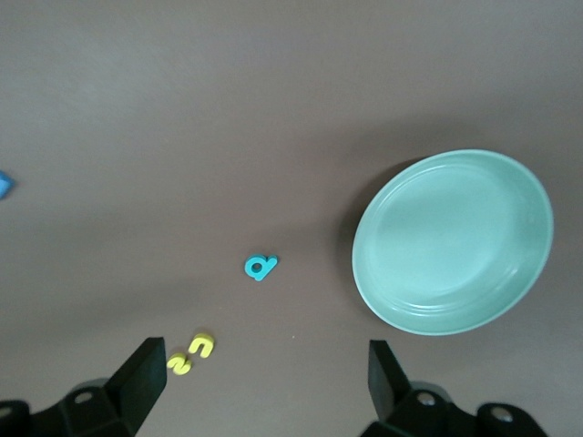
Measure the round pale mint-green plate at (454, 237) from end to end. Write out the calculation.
Real span ≈ 19.7 cm
Edges: (365, 300), (539, 184)
Apparent span = √((539 - 365)² + (300 - 184)²) = 209 px
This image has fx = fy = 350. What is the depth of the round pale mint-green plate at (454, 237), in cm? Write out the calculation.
Depth = focal length · real span / apparent span = 350 · 19.7 / 209 = 33.0 cm
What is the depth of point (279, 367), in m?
0.415
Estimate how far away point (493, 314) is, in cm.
37.2
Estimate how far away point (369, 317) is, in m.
0.397
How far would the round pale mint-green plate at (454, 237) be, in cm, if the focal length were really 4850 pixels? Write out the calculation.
Depth = focal length · real span / apparent span = 4850 · 19.7 / 209 = 457.2 cm
